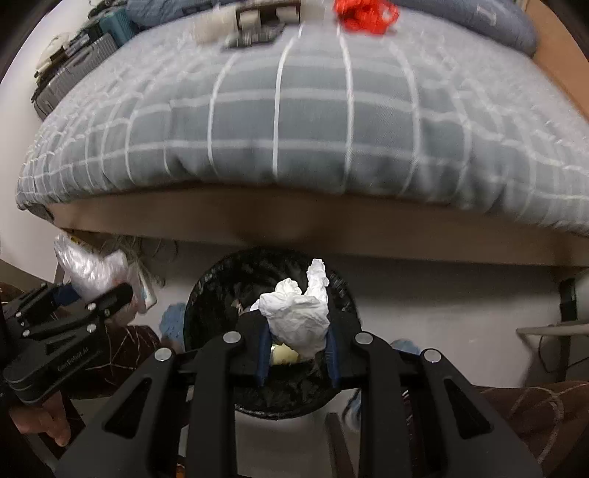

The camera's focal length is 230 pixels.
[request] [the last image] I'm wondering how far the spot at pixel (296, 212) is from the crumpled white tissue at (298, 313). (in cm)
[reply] 16.9 centimeters
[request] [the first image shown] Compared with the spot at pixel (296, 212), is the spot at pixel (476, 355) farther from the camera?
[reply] yes
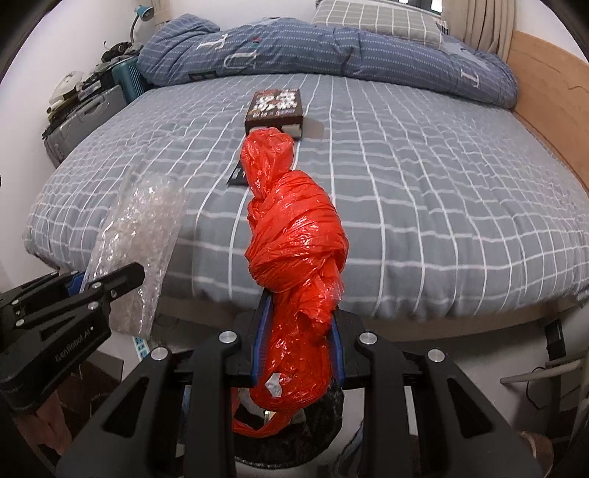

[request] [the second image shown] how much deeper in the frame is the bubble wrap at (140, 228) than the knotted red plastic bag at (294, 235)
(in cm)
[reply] 4.1 centimeters
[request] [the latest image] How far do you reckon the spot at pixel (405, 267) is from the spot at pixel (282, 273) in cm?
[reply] 15.4 centimeters
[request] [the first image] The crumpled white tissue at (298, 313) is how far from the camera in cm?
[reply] 9.0 centimeters
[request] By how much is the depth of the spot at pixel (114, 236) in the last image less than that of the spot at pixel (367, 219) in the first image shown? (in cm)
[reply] 11.7 centimeters
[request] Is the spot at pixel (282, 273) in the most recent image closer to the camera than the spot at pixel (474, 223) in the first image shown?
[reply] yes
